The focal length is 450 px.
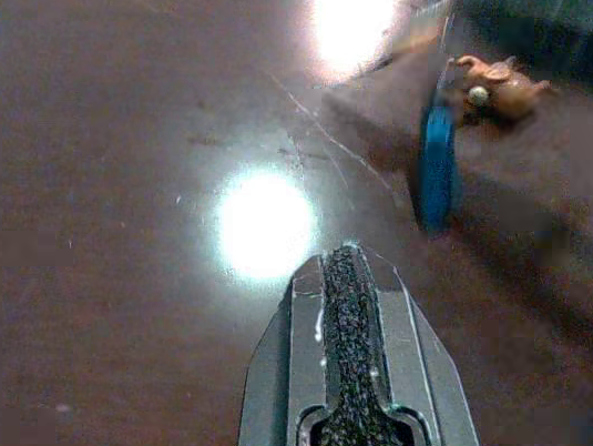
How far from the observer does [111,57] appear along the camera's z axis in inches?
6.97

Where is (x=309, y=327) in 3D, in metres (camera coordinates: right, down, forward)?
(0.002, 0.018, 0.079)

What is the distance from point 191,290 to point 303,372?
0.247 feet

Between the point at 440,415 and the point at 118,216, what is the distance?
0.117 m

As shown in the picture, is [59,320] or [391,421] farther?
[59,320]

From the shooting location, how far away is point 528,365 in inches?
5.46

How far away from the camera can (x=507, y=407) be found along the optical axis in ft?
0.432

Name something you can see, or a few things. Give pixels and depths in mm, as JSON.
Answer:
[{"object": "small brown charm", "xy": [498, 87], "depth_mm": 179}, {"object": "blue tag", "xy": [437, 173], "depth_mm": 161}]

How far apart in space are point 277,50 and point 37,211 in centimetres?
11.3

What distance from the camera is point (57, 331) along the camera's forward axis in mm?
127

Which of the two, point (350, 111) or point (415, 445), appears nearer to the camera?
point (415, 445)

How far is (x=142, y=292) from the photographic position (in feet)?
0.446

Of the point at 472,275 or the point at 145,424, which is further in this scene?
the point at 472,275

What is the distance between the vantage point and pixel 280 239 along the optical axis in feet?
0.493

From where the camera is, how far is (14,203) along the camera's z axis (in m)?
0.143

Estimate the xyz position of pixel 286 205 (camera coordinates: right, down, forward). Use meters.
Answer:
(-0.004, -0.006, 0.156)

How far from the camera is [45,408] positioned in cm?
11.9

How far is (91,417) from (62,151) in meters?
0.089
